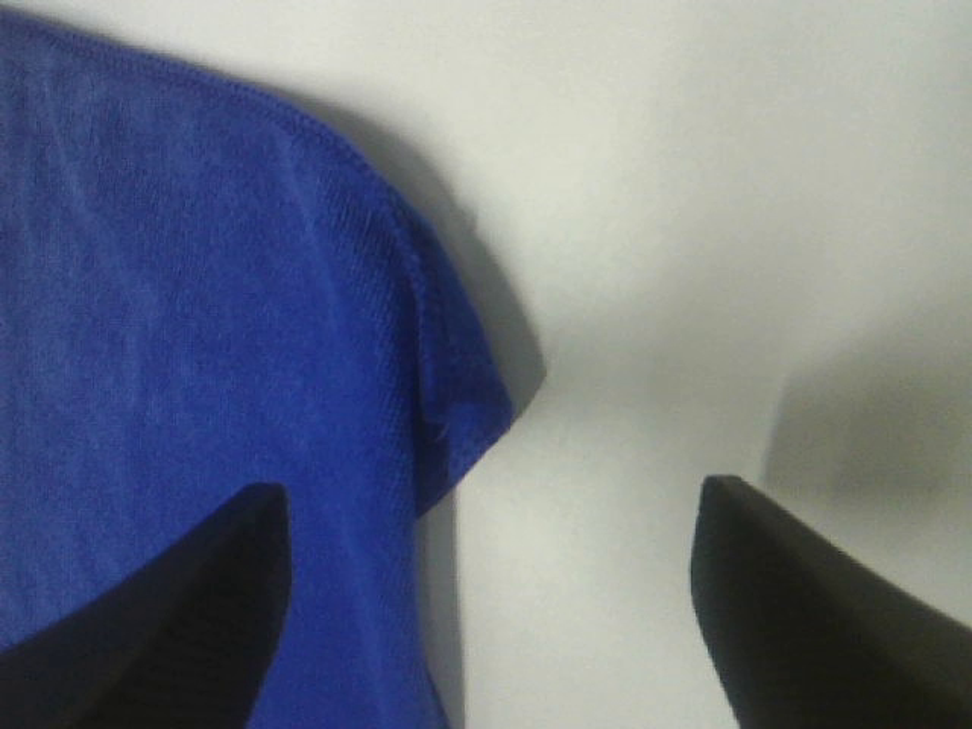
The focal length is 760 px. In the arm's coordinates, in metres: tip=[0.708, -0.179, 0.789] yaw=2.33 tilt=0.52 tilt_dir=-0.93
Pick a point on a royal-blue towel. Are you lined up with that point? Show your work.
Royal-blue towel: at (231, 312)
Going straight down, the gripper lands at: (590, 433)
Offset right in the picture ~ -0.094 m
Offset up in the picture ~ 0.014 m
Picture right, in the arm's axes = (cos(yaw), sin(yaw)) = (cos(2.33), sin(2.33)) = (-0.688, 0.725)
Picture up, in the arm's axes = (-sin(yaw), cos(yaw)) = (-0.725, -0.688)
Move = offset right * picture right + offset up * picture up = -0.094 * (-0.688, 0.725) + 0.014 * (-0.725, -0.688) = (0.055, -0.078) m
New position = tip + move = (0.708, -0.179) + (0.055, -0.078) = (0.763, -0.257) m
Distance to move = sqrt(0.055**2 + (-0.078)**2) = 0.095 m
Lined up (within 0.02 m)? 0.095 >= 0.02, so no
